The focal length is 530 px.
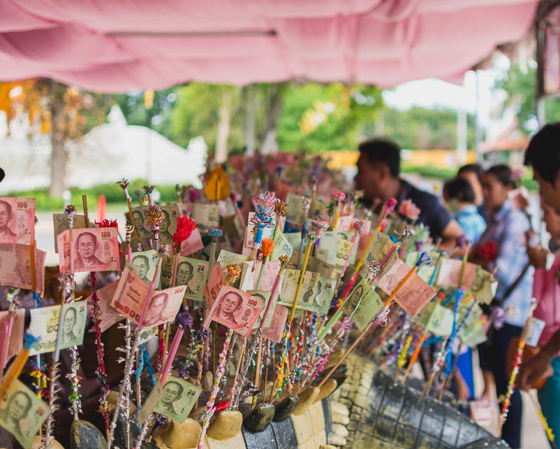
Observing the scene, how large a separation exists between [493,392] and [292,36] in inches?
111

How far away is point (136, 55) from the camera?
3617 mm

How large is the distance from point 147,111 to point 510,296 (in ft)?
27.3

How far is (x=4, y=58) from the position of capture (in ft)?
10.1

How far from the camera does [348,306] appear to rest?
1425mm

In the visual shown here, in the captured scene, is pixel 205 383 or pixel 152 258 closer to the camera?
pixel 152 258

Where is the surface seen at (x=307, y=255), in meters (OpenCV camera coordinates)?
(0.07, 0.08, 1.37)

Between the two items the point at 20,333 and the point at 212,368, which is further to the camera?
the point at 212,368

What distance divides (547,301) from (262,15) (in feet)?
6.07

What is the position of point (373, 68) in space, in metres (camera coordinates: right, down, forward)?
(0.79, -1.31, 4.44)

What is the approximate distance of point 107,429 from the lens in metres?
1.28

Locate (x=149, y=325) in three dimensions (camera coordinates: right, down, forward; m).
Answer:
(-0.29, 0.22, 1.16)

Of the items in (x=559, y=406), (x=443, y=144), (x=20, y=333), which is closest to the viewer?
(x=20, y=333)

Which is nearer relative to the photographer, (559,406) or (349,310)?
(349,310)

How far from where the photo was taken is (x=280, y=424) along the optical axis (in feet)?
4.77

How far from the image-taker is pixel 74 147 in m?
13.6

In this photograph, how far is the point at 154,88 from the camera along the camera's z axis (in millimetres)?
4717

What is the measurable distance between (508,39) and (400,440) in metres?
2.67

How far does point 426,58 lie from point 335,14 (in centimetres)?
154

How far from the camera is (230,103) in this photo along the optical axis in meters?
13.1

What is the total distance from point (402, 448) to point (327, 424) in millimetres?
271

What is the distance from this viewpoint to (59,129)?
12.2 metres

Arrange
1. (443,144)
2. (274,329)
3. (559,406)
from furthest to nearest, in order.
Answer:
(443,144) > (559,406) > (274,329)
